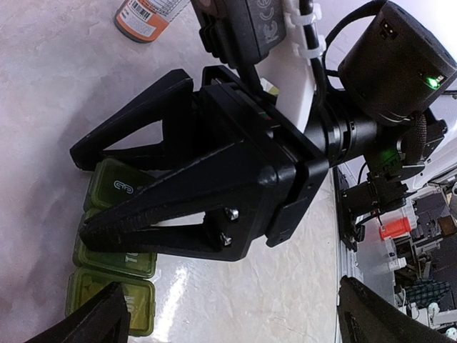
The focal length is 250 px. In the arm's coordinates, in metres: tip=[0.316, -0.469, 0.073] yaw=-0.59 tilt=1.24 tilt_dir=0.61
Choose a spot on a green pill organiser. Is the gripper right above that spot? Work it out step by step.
Green pill organiser: at (118, 261)
Where the gripper would land: (154, 304)
Offset right in the picture ≈ -0.035 m
Offset up in the picture ≈ 0.015 m
Picture right, in the arm's axes = (cos(yaw), sin(yaw)) = (cos(-0.59), sin(-0.59)) = (0.831, -0.556)
Picture up, in the arm's axes = (-sin(yaw), cos(yaw)) = (0.556, 0.831)
Move = offset right × picture right + offset up × picture up = -0.035 × (0.831, -0.556) + 0.015 × (0.556, 0.831) = (-0.021, 0.032) m
Target = tip + move = (0.316, -0.469) + (-0.021, 0.032) = (0.295, -0.437) m
Distance to move = √((-0.021)² + 0.032²) = 0.038 m
Lined up (within 0.02 m)? 0.038 ≥ 0.02, so no
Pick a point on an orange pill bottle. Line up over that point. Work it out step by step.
Orange pill bottle: at (146, 17)
Where the gripper would land: (154, 304)
Offset right in the picture ≈ -0.075 m
Offset up in the picture ≈ 0.212 m
Picture right, in the arm's axes = (cos(yaw), sin(yaw)) = (cos(-0.59), sin(-0.59)) = (0.831, -0.556)
Picture up, in the arm's axes = (-sin(yaw), cos(yaw)) = (0.556, 0.831)
Move = offset right × picture right + offset up × picture up = -0.075 × (0.831, -0.556) + 0.212 × (0.556, 0.831) = (0.056, 0.218) m
Target = tip + move = (0.316, -0.469) + (0.056, 0.218) = (0.372, -0.251) m
Distance to move = √(0.056² + 0.218²) = 0.225 m
Already lined up (within 0.02 m)? 0.225 ≥ 0.02, so no
